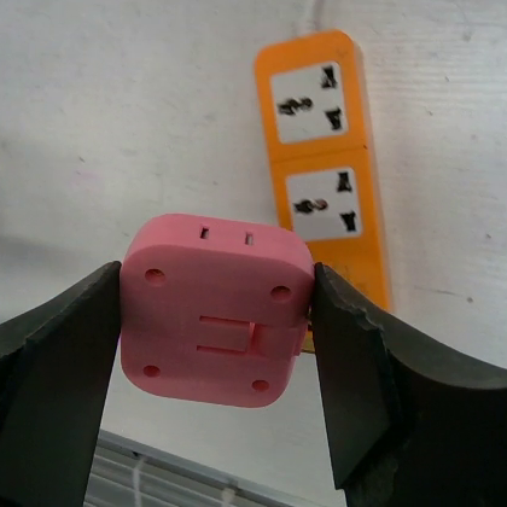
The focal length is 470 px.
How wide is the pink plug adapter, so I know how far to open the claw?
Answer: About 0.055 meters
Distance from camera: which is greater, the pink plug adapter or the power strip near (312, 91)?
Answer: The power strip
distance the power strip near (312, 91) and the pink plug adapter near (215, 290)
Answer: About 0.128 meters
